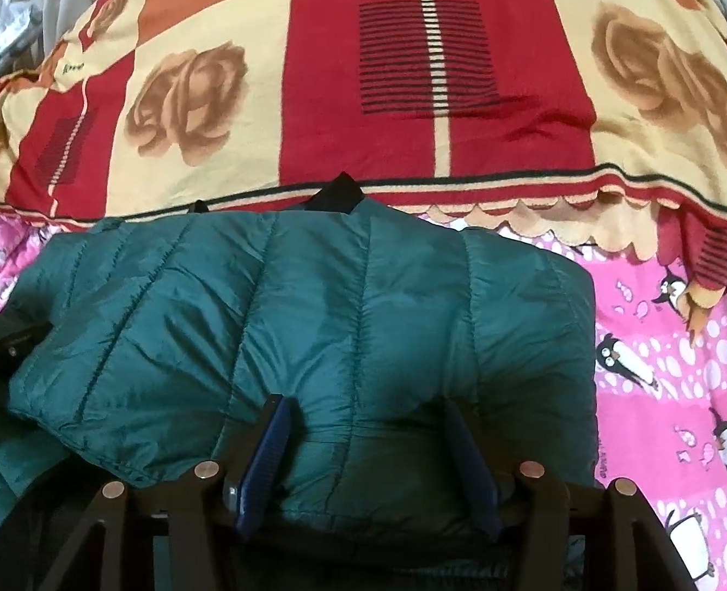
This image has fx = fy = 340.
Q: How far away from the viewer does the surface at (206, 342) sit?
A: The photo places the surface at (206, 342) at a depth of 0.124m.
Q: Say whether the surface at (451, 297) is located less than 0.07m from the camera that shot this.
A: no
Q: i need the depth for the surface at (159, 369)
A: The z-distance from the camera to the surface at (159, 369) is 0.114m.
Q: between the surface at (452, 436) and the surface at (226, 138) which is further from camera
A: Seen from the camera, of the surface at (452, 436) and the surface at (226, 138) the further one is the surface at (226, 138).
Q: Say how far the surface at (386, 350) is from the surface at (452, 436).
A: Taking depth into account, the surface at (386, 350) and the surface at (452, 436) are 0.041m apart.
